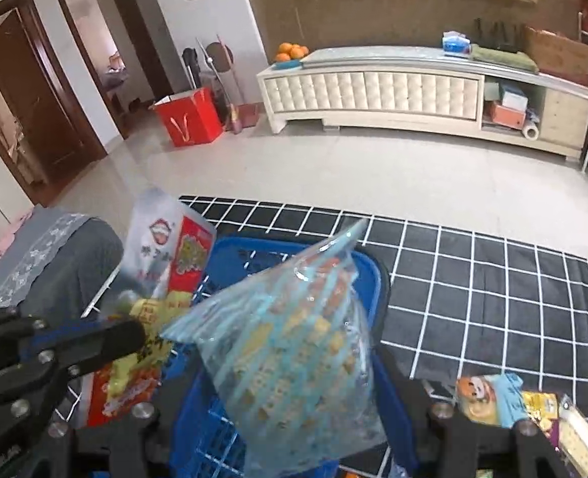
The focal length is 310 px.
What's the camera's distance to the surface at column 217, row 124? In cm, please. 192.5 cm
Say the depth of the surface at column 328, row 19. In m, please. 1.439 m
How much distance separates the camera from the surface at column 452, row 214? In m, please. 1.022 m
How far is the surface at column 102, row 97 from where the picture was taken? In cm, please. 235.9 cm
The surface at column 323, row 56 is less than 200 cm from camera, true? yes
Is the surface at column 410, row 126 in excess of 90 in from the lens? no
